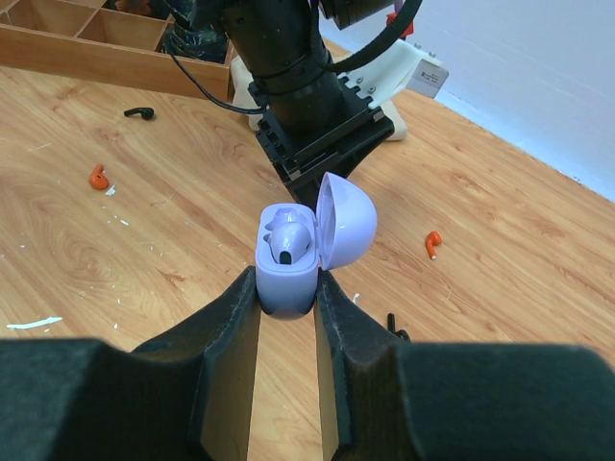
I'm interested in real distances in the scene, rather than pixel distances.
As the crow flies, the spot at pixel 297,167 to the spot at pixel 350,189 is 16.9cm.
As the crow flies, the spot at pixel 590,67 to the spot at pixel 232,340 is 61.8cm.
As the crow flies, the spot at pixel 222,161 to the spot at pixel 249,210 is 7.5cm.
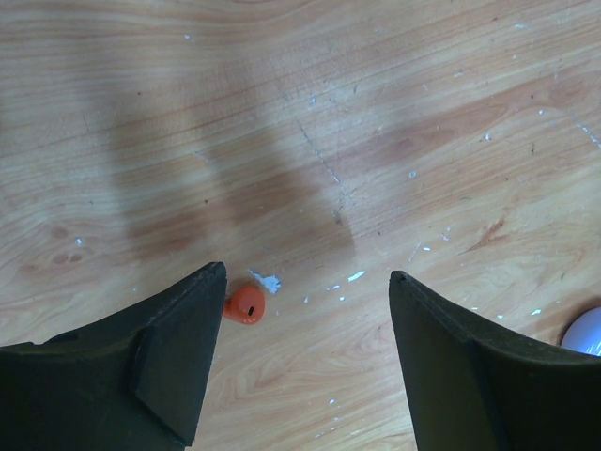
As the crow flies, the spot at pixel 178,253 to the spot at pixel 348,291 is 8.1cm.
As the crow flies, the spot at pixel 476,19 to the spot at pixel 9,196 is 19.0cm.
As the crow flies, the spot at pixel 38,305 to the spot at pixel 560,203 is 25.1cm.
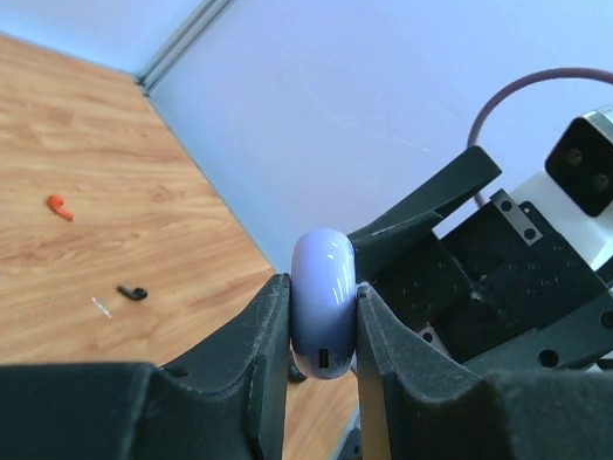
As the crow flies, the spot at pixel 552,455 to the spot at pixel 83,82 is 81.0cm.
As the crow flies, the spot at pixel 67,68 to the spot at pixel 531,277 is 72.5cm.
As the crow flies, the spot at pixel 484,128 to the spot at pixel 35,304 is 67.7cm.
